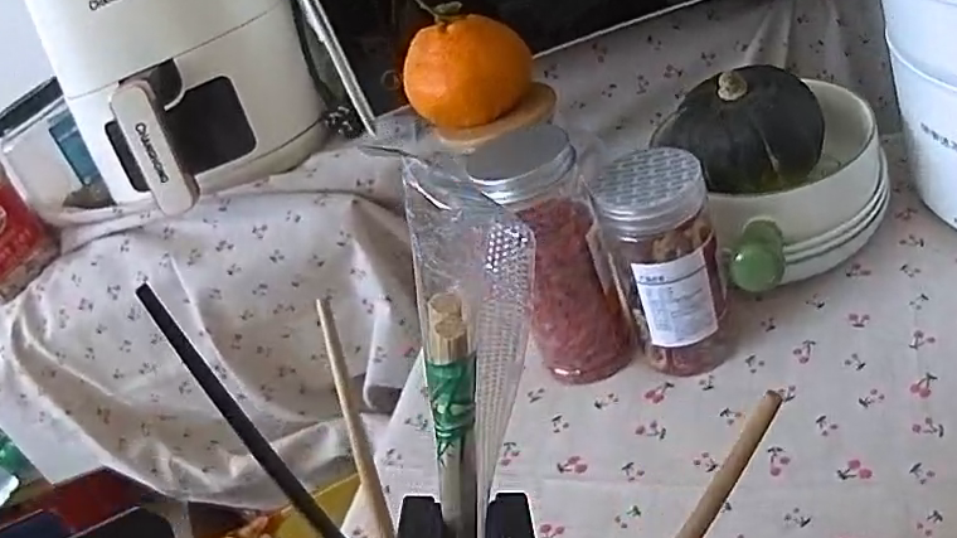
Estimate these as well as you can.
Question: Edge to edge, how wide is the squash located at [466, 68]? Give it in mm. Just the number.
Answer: 81

